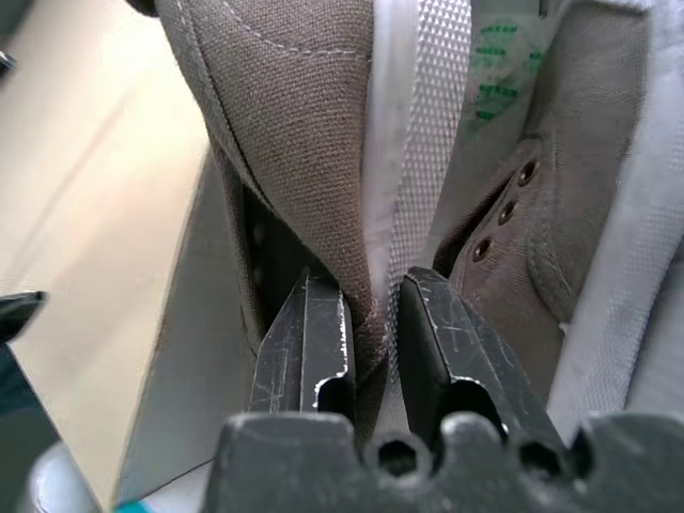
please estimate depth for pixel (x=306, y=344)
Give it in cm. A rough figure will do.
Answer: It's 6 cm away.
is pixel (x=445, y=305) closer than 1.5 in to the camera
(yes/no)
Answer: no
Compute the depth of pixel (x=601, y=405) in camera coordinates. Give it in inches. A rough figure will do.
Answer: It's about 4 in away.
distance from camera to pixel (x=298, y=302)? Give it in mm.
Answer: 76 mm, roughly.
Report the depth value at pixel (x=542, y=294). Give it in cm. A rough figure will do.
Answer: That's 11 cm.
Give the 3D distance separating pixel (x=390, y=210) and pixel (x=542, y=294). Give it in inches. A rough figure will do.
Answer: ~2 in
